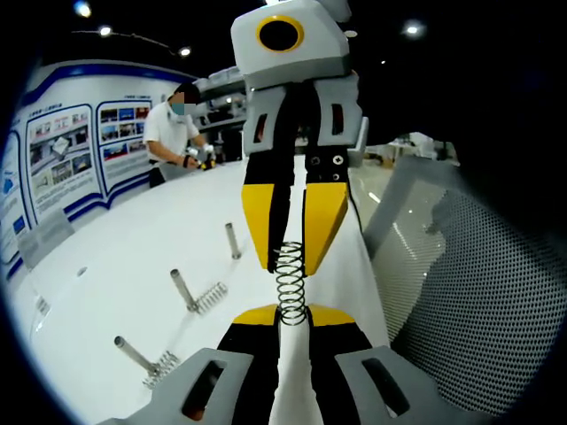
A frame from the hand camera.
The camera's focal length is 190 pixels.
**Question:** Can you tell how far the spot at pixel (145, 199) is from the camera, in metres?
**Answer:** 0.749 metres

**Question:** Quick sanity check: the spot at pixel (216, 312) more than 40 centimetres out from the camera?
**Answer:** no

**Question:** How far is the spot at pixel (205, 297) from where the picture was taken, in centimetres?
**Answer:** 20.8 centimetres

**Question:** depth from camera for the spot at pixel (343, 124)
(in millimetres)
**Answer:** 95 millimetres

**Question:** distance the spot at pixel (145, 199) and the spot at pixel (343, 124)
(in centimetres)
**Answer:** 100.0 centimetres

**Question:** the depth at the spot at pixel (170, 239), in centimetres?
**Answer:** 35.9 centimetres

